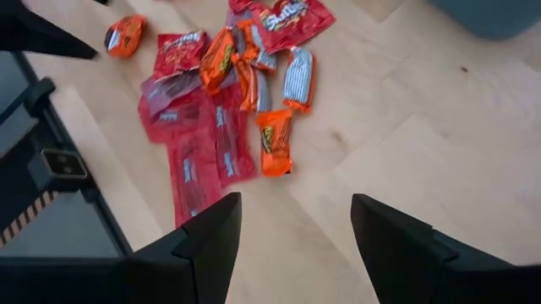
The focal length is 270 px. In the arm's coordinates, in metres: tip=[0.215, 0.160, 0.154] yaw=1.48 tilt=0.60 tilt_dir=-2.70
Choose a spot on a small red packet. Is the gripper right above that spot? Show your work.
Small red packet: pixel (181, 46)
Going straight down, the gripper lands at: (337, 196)
Gap right in the picture ≈ -0.177 m
Gap up in the picture ≈ 0.178 m
Picture right, in the arm's axes = (cos(yaw), sin(yaw)) = (cos(1.48), sin(1.48)) = (0.091, 0.996)
Picture up, in the arm's axes = (-sin(yaw), cos(yaw)) = (-0.996, 0.091)
Move = gap right × picture right + gap up × picture up = -0.177 × (0.091, 0.996) + 0.178 × (-0.996, 0.091) = (-0.193, -0.160) m
Goal = tip + move = (0.215, 0.160) + (-0.193, -0.160) = (0.022, 0.000) m
Distance to move = √((-0.193)² + (-0.160)²) = 0.251 m
Lined up (within 0.02 m)? 0.251 ≥ 0.02, so no
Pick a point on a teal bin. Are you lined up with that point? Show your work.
Teal bin: pixel (496, 19)
Going straight down, the gripper lands at: (337, 196)
Gap right in the picture ≈ 0.143 m
Gap up in the picture ≈ 0.155 m
Picture right, in the arm's axes = (cos(yaw), sin(yaw)) = (cos(1.48), sin(1.48)) = (0.091, 0.996)
Picture up, in the arm's axes = (-sin(yaw), cos(yaw)) = (-0.996, 0.091)
Move = gap right × picture right + gap up × picture up = 0.143 × (0.091, 0.996) + 0.155 × (-0.996, 0.091) = (-0.141, 0.157) m
Goal = tip + move = (0.215, 0.160) + (-0.141, 0.157) = (0.074, 0.317) m
Distance to move = √((-0.141)² + 0.157²) = 0.211 m
Lined up (within 0.02 m)? 0.211 ≥ 0.02, so no
